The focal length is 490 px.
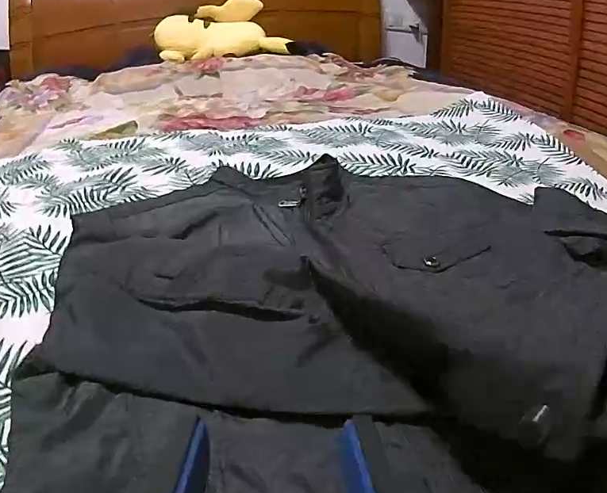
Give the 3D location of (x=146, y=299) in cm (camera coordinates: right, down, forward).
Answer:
(-12.6, 4.1, 37.7)

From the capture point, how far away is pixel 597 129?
101.9 centimetres

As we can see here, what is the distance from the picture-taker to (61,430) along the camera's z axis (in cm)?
24.9

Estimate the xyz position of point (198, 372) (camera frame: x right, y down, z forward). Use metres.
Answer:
(-0.067, 0.080, 0.302)

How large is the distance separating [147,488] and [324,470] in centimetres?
17.2

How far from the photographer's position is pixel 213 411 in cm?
27.8

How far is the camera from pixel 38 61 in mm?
1551

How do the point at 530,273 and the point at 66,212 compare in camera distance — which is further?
the point at 66,212

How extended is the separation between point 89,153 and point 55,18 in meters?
1.144

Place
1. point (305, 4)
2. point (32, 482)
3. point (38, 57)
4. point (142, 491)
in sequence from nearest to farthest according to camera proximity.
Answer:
point (142, 491), point (32, 482), point (38, 57), point (305, 4)

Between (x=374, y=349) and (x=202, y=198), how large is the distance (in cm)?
30.4

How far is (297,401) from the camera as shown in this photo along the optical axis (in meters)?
0.284

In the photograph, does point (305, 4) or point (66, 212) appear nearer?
point (66, 212)

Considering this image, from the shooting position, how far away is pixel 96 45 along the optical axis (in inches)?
62.89

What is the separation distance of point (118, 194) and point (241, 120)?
48.9 cm

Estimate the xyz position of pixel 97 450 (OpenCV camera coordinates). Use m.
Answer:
(-0.116, 0.113, 0.239)

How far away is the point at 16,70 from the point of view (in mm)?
1532

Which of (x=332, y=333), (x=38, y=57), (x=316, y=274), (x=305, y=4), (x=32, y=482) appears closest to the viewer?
(x=32, y=482)

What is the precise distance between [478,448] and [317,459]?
0.306 feet

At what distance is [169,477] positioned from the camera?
8.7 centimetres

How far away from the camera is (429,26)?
166.9 cm

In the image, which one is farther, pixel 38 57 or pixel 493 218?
pixel 38 57

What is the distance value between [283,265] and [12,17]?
1781mm
